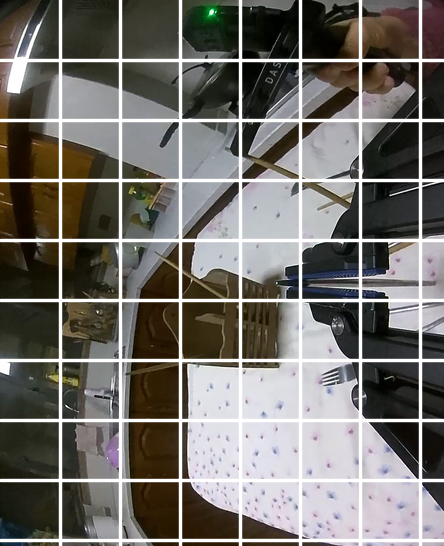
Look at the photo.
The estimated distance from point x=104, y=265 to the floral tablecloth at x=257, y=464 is 1886 mm.
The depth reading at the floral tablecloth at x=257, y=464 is 311 mm.
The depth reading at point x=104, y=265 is 1818 mm.
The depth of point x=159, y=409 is 1113 mm.
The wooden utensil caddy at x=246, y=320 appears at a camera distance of 362 mm.
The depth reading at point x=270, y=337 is 378 mm.
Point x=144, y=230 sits 1318 mm from the camera.
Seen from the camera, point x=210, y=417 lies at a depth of 470 mm.
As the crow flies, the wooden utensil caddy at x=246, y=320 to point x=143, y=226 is 1224 mm.
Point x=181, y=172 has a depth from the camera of 1008 mm.
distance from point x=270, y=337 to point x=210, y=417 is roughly 271 mm
